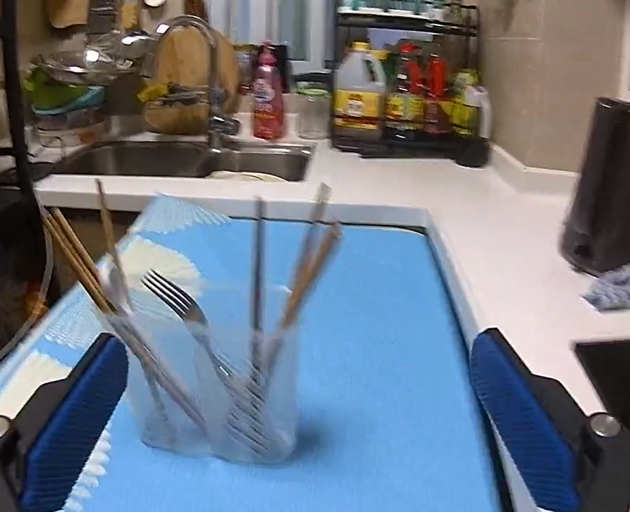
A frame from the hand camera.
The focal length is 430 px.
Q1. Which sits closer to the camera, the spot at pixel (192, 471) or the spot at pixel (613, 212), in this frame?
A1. spot at pixel (192, 471)

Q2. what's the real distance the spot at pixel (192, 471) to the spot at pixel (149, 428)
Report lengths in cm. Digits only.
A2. 5.4

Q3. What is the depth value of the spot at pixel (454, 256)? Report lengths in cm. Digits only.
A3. 58.8

